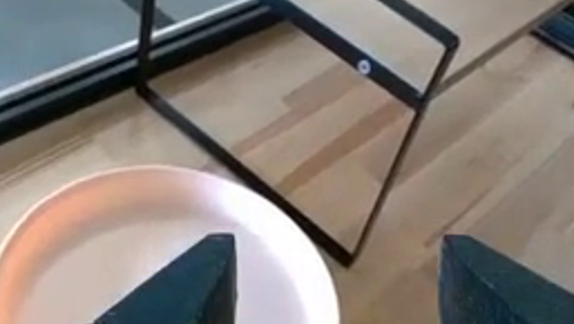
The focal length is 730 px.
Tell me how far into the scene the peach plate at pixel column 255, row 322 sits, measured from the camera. about 414 mm
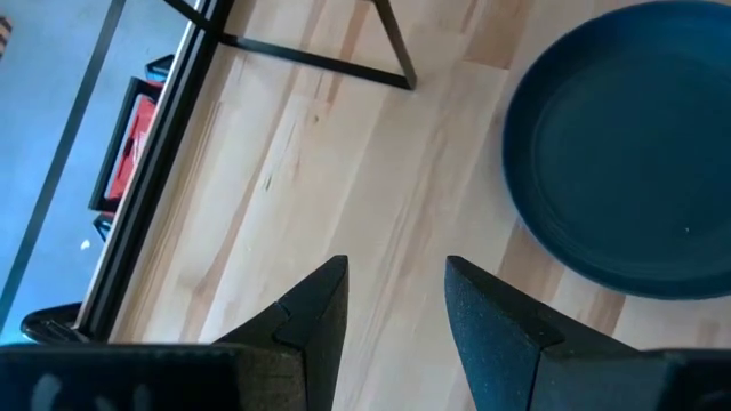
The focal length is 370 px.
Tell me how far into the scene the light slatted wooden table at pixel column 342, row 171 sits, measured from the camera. about 325 mm
